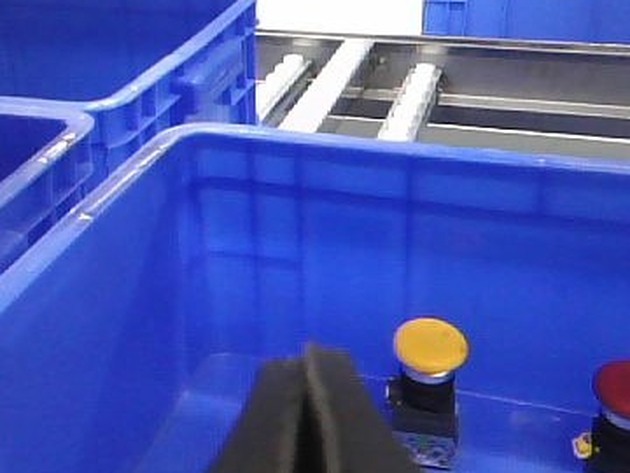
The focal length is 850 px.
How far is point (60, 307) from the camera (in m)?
0.371
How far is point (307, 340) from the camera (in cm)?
52.3
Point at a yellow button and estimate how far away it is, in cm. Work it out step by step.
Pixel: (431, 347)
Edges: (394, 345), (468, 345)
Size in the image = 468 - 394 = 74 px
Real size ≈ 3.7 cm
Distance = focal length * real size / size in the image = 850 * 3.7 / 74 = 42.5 cm
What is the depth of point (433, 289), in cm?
48.1
